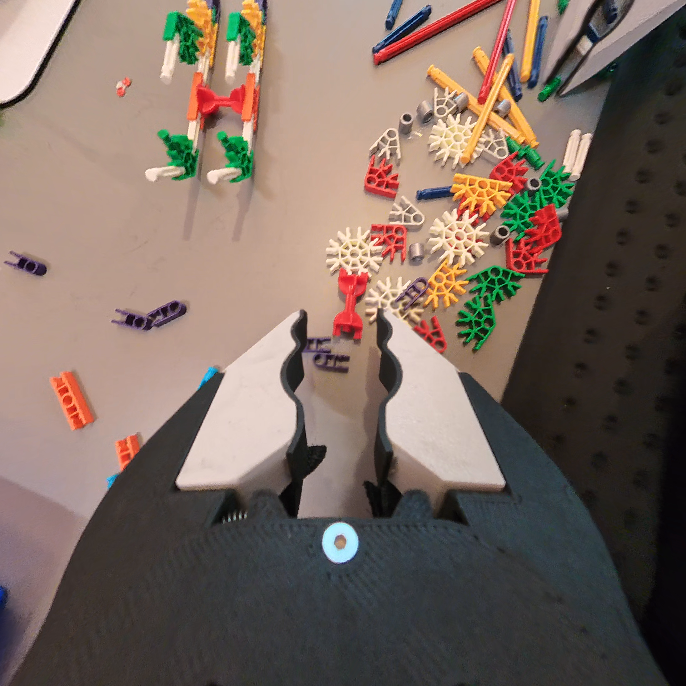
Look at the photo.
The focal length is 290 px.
The black dimpled mat near column 612, row 297 sits 169 mm from the camera.
The image puts the grey tabletop near column 260, row 229 at a depth of 201 mm.
Between the grey tabletop near column 260, row 229 and the spot at column 669, row 141, the distance is 266 mm.
The depth at the short red plastic double-ended connector near column 349, row 303 is 179 mm.
Of the spot at column 79, row 48 and the spot at column 216, row 652, nearest the camera position is the spot at column 216, row 652.
The spot at column 451, row 74 lies at roughly 212 mm from the camera.
Along the camera's viewing axis, the spot at column 568, row 304 is 173 mm out.
The distance from the camera to the spot at column 473, row 58 minus the distance to the spot at column 633, row 607 comes out to 64 mm.
